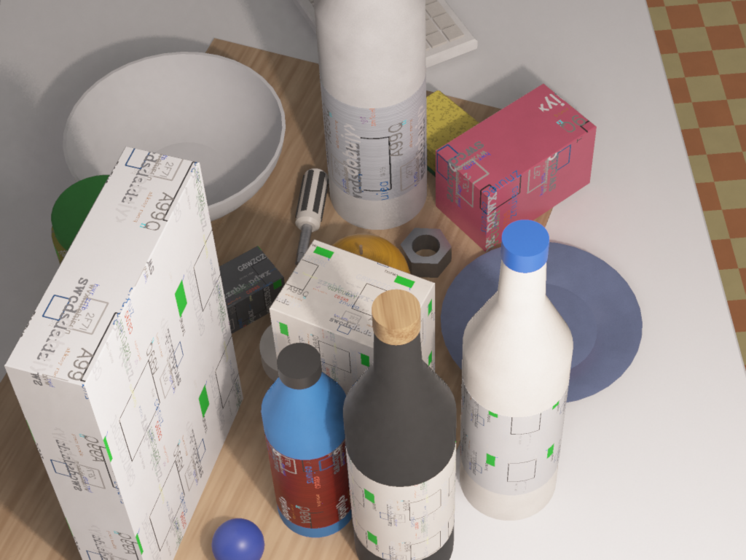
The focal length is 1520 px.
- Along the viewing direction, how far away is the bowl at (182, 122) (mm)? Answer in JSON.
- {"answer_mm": 1425}
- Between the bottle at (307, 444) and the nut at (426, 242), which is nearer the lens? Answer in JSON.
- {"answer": "bottle"}
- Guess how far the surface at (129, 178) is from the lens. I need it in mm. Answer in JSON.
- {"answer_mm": 1010}
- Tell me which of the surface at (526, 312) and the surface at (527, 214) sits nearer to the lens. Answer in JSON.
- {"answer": "surface at (526, 312)"}
